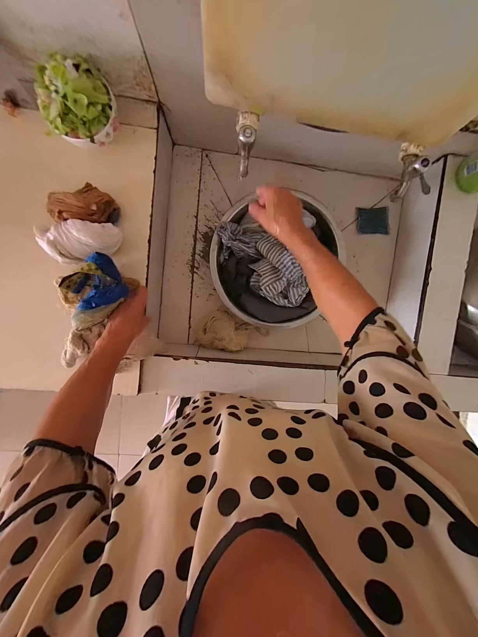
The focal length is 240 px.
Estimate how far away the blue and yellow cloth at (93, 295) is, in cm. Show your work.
Edges: (121, 275), (72, 326)
Physical size ≈ 14.2 cm
Size in pixels = √((121 - 72)² + (326 - 275)²) = 71 px
Distance from the camera = focal length · physical size / size in pixels = 240 · 14.2 / 71 = 48.0 cm
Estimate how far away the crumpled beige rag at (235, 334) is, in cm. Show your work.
Edges: (195, 342), (267, 329)
Physical size ≈ 20.6 cm
Size in pixels = √((267 - 195)² + (342 - 329)²) = 73 px
Distance from the camera = focal length · physical size / size in pixels = 240 · 20.6 / 73 = 67.7 cm
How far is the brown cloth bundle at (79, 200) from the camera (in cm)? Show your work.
Edges: (46, 204), (120, 207)
Physical size ≈ 15.3 cm
Size in pixels = √((120 - 46)² + (207 - 204)²) = 74 px
Distance from the camera = focal length · physical size / size in pixels = 240 · 15.3 / 74 = 49.6 cm
